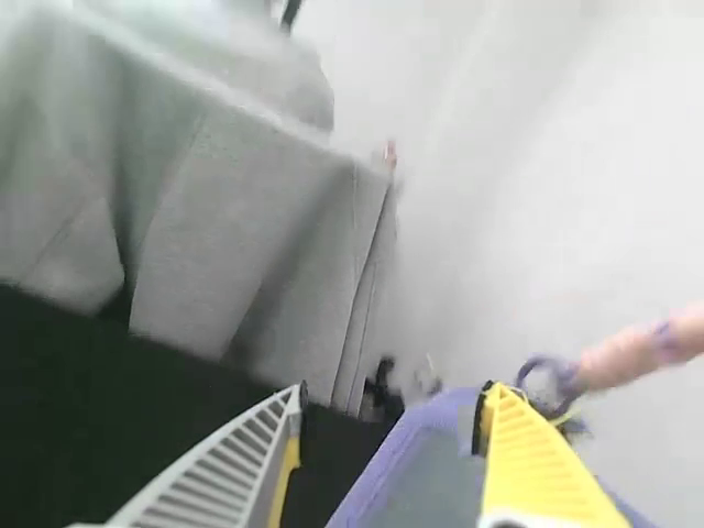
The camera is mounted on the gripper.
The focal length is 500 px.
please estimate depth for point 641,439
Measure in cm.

Looks like 87.2 cm.

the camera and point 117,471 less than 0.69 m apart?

yes

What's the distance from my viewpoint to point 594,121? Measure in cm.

Depth: 142.2 cm.

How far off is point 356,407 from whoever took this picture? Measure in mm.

It's about 832 mm away.

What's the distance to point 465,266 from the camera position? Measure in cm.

Maybe 175.2 cm.

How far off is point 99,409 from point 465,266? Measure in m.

Close to 1.477 m.

